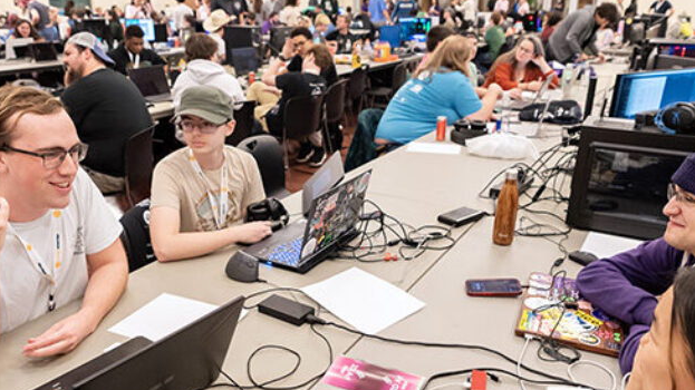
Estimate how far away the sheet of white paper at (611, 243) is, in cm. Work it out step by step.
Edges: (587, 234), (642, 243)
Real span ≈ 20.8 cm
Apparent span = √((642 − 587)² + (243 − 234)²) = 56 px
Focal length ≈ 550 px
Distance = focal length × real span ÷ apparent span = 550 × 20.8 ÷ 56 = 204.3 cm
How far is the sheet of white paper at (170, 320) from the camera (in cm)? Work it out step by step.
Edges: (108, 331), (219, 306)
Real span ≈ 32.2 cm
Apparent span = √((219 − 108)² + (331 − 306)²) = 114 px
Distance = focal length × real span ÷ apparent span = 550 × 32.2 ÷ 114 = 155.4 cm
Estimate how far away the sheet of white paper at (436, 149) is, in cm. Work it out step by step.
Edges: (403, 146), (462, 149)
Real span ≈ 35.3 cm
Apparent span = √((462 − 403)² + (149 − 146)²) = 59 px
Distance = focal length × real span ÷ apparent span = 550 × 35.3 ÷ 59 = 329.1 cm
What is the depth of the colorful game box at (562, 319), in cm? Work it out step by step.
Edges: (519, 310), (622, 335)
Real span ≈ 29.8 cm
Apparent span = √((622 − 519)² + (335 − 310)²) = 106 px
Distance = focal length × real span ÷ apparent span = 550 × 29.8 ÷ 106 = 154.6 cm
